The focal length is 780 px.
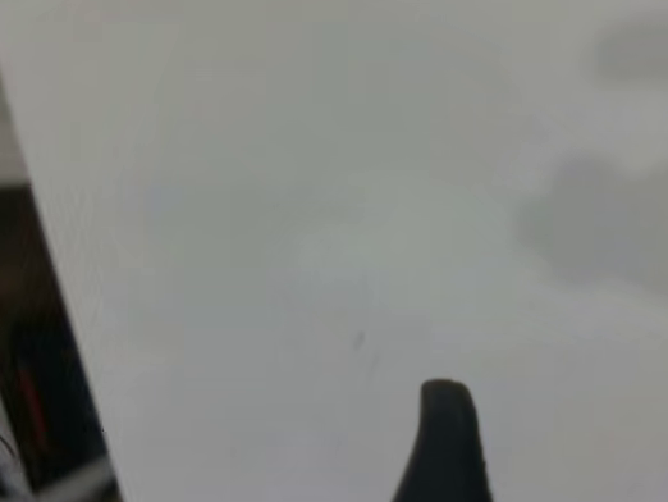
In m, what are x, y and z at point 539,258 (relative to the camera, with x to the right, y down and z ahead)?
(0.107, 0.004, 0.406)

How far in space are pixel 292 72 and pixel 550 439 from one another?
25.1 centimetres

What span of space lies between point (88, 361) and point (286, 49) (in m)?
0.28

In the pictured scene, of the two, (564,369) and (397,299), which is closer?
(564,369)

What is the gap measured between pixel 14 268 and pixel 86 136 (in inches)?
46.26

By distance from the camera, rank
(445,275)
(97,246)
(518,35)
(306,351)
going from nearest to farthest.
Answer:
(518,35) < (445,275) < (306,351) < (97,246)

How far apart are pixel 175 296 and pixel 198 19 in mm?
179

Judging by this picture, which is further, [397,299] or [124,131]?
[124,131]

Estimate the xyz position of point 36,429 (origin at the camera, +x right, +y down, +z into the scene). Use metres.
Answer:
(-0.592, 0.357, 1.591)

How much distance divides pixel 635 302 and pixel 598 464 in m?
0.09

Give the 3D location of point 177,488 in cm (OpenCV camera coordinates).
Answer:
(-11.1, 16.9, 56.4)

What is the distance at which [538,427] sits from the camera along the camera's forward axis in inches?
16.69

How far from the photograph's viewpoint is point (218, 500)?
54.8 centimetres

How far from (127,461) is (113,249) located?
0.16 metres

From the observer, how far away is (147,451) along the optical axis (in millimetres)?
570

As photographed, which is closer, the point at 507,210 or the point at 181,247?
the point at 507,210

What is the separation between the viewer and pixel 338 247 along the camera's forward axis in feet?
1.52

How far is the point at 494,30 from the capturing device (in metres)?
0.39

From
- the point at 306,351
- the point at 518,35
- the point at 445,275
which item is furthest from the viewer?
the point at 306,351

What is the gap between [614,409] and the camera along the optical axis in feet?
1.32

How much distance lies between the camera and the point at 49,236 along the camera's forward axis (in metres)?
0.57

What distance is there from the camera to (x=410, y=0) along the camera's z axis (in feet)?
1.35

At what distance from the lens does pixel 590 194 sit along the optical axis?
1.270 feet
